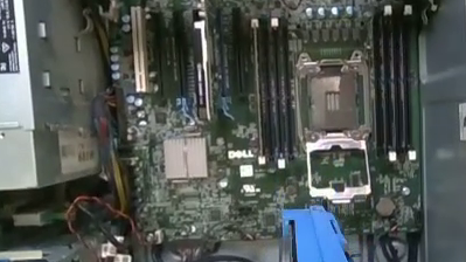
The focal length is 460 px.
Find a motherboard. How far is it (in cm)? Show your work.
Position in the image: (264, 75)
Endpoints: (120, 101), (417, 85)
Apparent size = sqrt((417 - 120)^2 + (101 - 85)^2) = 297 px
Real size: about 31.2 cm
Depth = focal length * real size / apparent size = 460 * 31.2 / 297 = 48.3 cm
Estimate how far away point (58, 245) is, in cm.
38.5
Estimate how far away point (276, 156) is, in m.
0.483
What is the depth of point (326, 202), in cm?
48.0
